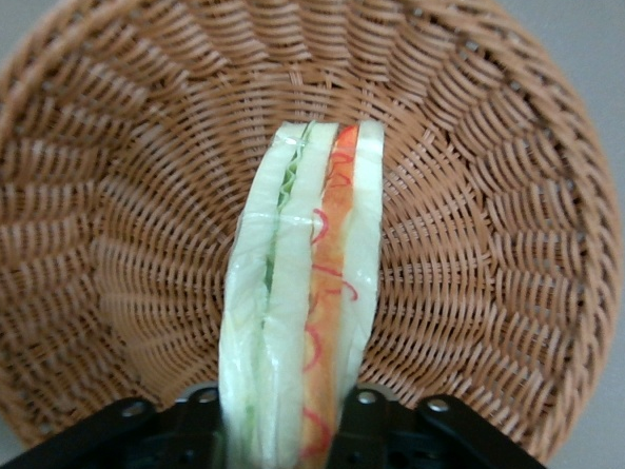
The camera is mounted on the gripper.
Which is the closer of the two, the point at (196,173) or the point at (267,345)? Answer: the point at (267,345)
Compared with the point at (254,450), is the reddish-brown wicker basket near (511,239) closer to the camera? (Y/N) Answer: N
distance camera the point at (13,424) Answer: 19.8 centimetres
